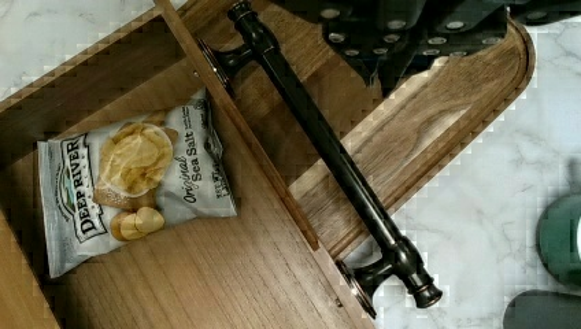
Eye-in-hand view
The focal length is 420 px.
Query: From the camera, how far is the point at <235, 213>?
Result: 38 cm
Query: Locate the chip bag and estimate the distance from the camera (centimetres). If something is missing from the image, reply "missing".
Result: <130, 185>, 38 cm
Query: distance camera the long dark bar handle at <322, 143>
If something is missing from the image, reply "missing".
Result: 37 cm
